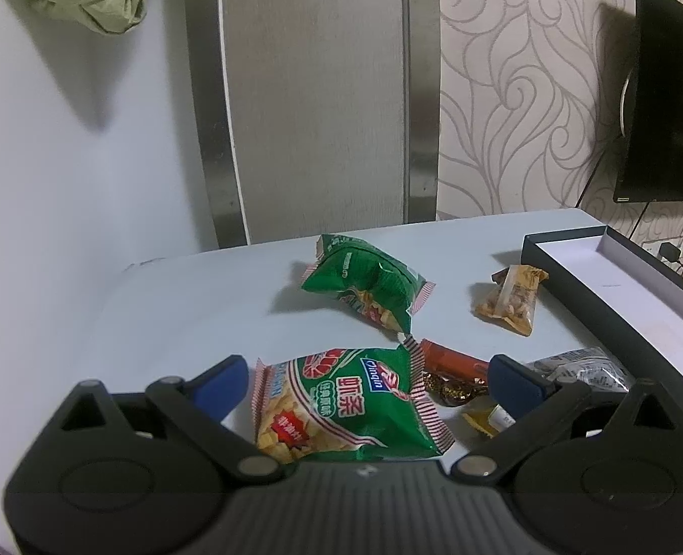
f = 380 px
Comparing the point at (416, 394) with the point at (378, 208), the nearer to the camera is the point at (416, 394).
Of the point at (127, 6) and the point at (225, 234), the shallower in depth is the point at (127, 6).
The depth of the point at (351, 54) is 18.6 in.
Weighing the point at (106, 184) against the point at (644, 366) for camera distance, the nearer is the point at (644, 366).
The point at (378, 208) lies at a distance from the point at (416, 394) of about 16.3 in.
